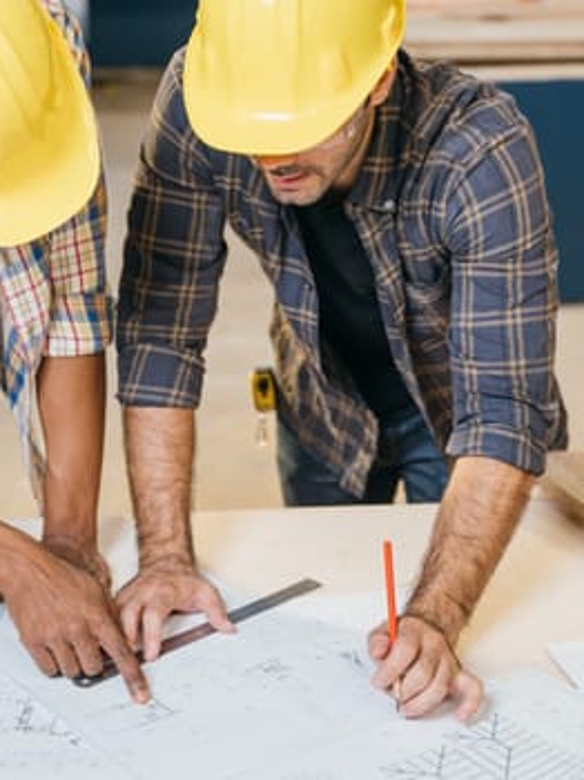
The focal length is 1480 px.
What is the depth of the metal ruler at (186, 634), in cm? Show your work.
Edges: (77, 685), (316, 582)
True size ≈ 32.1 cm
Size in pixels = √((316 - 77)² + (685 - 582)²) = 260 px
Depth = focal length · true size / size in pixels = 1480 · 32.1 / 260 = 182.7 cm
